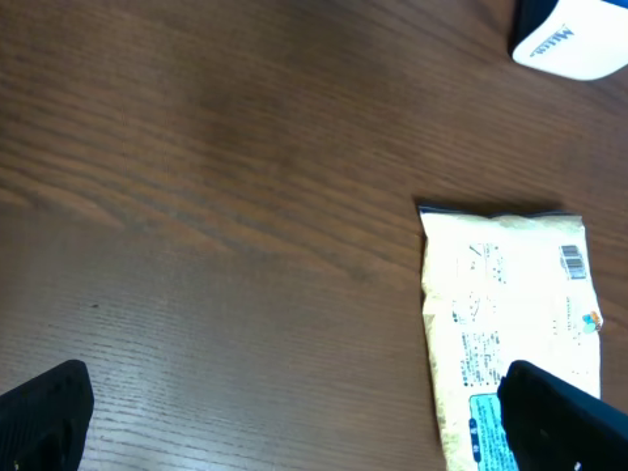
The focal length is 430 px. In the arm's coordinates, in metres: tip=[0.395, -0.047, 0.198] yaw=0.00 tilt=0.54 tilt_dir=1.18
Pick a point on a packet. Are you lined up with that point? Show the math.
Packet: at (512, 309)
Spot straight below the gripper: (224, 295)
Gap right in the picture ≈ 0.198 m
Gap up in the picture ≈ -0.008 m
Picture right, in the arm's axes = (cos(yaw), sin(yaw)) = (cos(0.00), sin(0.00)) = (1.000, 0.000)
Picture up, in the arm's axes = (-sin(yaw), cos(yaw)) = (0.000, 1.000)
Move = gap right · picture right + gap up · picture up = 0.198 · (1.000, 0.000) + (-0.008) · (0.000, 1.000) = (0.198, -0.008) m
New position = tip + move = (0.395, -0.047) + (0.198, -0.008) = (0.593, -0.055) m
Length of the move = √(0.198² + (-0.008)²) = 0.198 m
Lined up (within 0.02 m)? 0.198 ≥ 0.02, so no
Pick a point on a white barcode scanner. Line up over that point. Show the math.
White barcode scanner: at (578, 38)
Spot straight below the gripper: (224, 295)
Gap right in the picture ≈ 0.246 m
Gap up in the picture ≈ 0.188 m
Picture right, in the arm's axes = (cos(yaw), sin(yaw)) = (cos(0.00), sin(0.00)) = (1.000, 0.000)
Picture up, in the arm's axes = (-sin(yaw), cos(yaw)) = (0.000, 1.000)
Move = gap right · picture right + gap up · picture up = 0.246 · (1.000, 0.000) + 0.188 · (0.000, 1.000) = (0.246, 0.188) m
New position = tip + move = (0.395, -0.047) + (0.246, 0.188) = (0.641, 0.141) m
Length of the move = √(0.246² + 0.188²) = 0.310 m
Lined up before moving (within 0.02 m)? 0.310 ≥ 0.02, so no
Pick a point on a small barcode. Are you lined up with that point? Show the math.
Small barcode: at (572, 257)
Spot straight below the gripper: (224, 295)
Gap right in the picture ≈ 0.238 m
Gap up in the picture ≈ 0.030 m
Picture right, in the arm's axes = (cos(yaw), sin(yaw)) = (cos(0.00), sin(0.00)) = (1.000, 0.000)
Picture up, in the arm's axes = (-sin(yaw), cos(yaw)) = (0.000, 1.000)
Move = gap right · picture right + gap up · picture up = 0.238 · (1.000, 0.000) + 0.030 · (0.000, 1.000) = (0.238, 0.030) m
New position = tip + move = (0.395, -0.047) + (0.238, 0.030) = (0.633, -0.017) m
Length of the move = √(0.238² + 0.030²) = 0.240 m
Lined up (within 0.02 m)? 0.240 ≥ 0.02, so no
